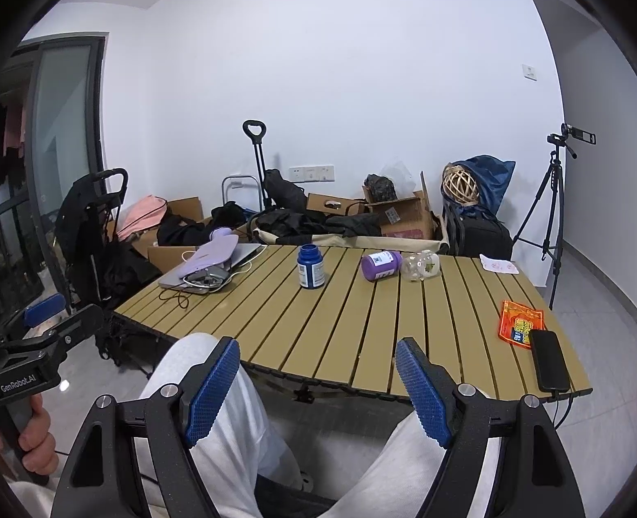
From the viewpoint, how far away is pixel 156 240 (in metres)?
1.184

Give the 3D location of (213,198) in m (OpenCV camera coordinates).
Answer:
(-0.707, -0.416, 1.561)

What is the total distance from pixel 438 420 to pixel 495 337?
44.5 centimetres

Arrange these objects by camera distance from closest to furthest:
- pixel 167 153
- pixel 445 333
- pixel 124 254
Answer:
1. pixel 445 333
2. pixel 124 254
3. pixel 167 153

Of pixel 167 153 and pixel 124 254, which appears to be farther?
pixel 167 153

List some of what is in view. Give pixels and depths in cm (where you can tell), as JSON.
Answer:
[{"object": "black phone", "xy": [549, 366]}, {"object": "tripod", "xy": [554, 207]}, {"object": "orange packet", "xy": [520, 327], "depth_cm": 37.9}, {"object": "purple bottle", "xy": [381, 265], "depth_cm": 59.3}]

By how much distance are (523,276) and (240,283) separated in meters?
0.818

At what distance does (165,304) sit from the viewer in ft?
1.904

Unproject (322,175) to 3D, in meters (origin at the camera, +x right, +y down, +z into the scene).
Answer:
(0.021, -0.453, 1.313)

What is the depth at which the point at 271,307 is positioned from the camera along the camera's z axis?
55.0cm

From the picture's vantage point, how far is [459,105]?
0.934 meters

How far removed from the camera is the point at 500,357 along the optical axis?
32.9 cm

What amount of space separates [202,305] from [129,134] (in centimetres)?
178.7

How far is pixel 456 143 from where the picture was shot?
3.350 feet

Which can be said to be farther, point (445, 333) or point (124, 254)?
point (124, 254)

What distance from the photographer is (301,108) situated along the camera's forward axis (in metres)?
1.178

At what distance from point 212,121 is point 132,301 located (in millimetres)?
1251

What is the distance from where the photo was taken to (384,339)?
423 mm
